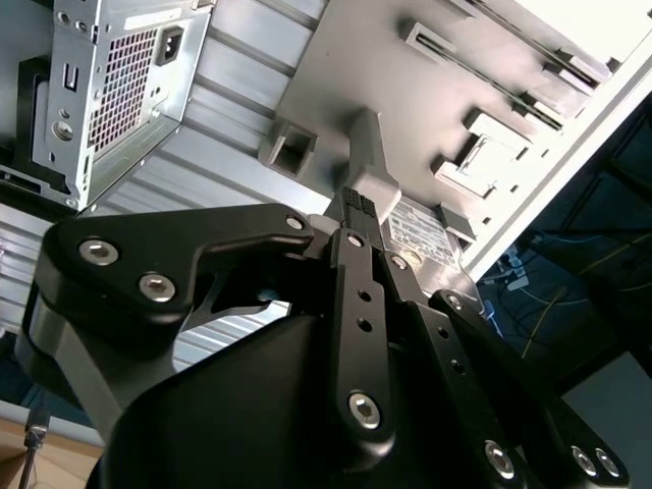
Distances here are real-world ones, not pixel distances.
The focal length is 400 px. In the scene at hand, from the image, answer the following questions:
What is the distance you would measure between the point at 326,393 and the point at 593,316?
1.83 metres

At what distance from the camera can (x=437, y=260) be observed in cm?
30.1

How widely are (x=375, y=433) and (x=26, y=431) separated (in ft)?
3.21

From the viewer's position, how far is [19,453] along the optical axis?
90.9cm

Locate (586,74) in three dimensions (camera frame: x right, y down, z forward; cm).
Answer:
(19.3, -12.3, 29.3)

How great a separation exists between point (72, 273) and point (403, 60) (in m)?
0.31

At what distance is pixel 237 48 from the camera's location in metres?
0.32

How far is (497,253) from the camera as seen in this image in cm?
42.0

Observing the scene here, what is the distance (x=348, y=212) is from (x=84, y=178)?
0.14 m

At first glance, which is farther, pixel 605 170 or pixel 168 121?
pixel 605 170

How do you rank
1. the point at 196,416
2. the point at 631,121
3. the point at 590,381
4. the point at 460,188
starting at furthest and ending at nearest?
the point at 590,381
the point at 631,121
the point at 460,188
the point at 196,416

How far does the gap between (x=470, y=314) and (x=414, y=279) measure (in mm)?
19

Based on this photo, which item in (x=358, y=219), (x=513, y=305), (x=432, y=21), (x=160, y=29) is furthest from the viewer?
(x=513, y=305)

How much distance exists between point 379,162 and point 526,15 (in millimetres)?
170

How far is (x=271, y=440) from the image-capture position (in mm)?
60

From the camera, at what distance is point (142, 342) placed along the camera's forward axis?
2.74 inches

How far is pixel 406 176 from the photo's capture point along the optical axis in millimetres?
368

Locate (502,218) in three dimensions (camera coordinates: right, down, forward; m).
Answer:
(0.176, -0.024, 0.396)

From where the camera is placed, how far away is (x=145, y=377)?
0.07m

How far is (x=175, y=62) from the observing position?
30.8 centimetres

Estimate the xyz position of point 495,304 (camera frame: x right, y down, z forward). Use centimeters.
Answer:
(65.2, 23.5, 152.8)

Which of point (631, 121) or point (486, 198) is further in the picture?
point (631, 121)

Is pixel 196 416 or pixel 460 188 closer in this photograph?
pixel 196 416
